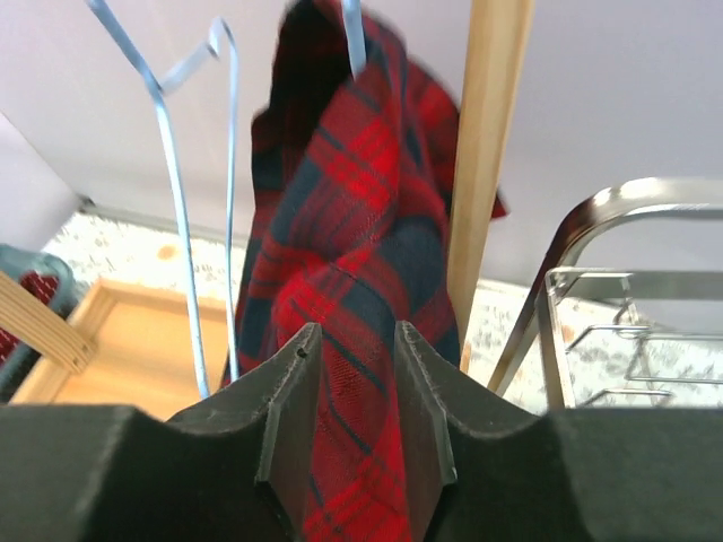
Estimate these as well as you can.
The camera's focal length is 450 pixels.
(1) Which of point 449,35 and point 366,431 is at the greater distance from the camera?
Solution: point 449,35
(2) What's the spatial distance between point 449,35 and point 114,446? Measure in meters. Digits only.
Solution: 0.473
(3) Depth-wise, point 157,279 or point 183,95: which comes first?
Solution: point 183,95
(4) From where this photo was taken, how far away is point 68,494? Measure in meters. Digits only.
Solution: 0.030
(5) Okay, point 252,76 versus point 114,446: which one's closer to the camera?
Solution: point 114,446
